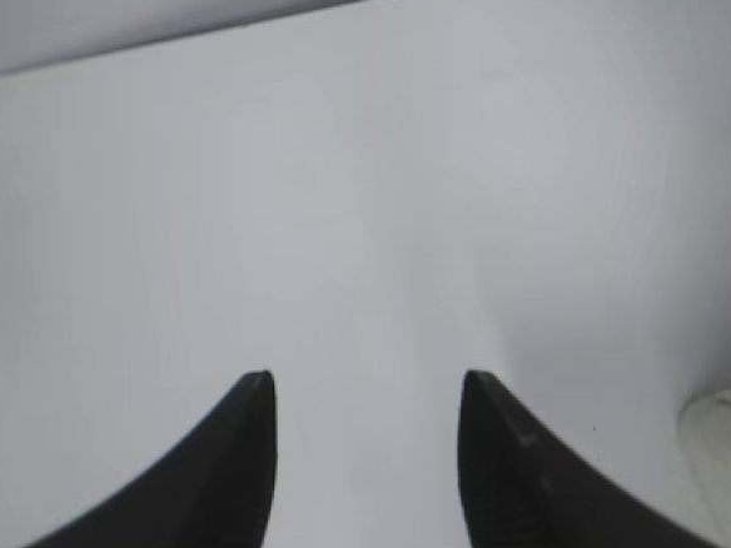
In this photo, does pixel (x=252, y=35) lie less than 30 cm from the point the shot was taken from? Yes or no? No.
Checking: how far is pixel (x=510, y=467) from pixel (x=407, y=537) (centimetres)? 35.3 cm.
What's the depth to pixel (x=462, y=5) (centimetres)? 48.5 cm.
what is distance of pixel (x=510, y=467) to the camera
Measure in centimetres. 8.8 cm.
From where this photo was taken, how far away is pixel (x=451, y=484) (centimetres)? 41.6 cm.
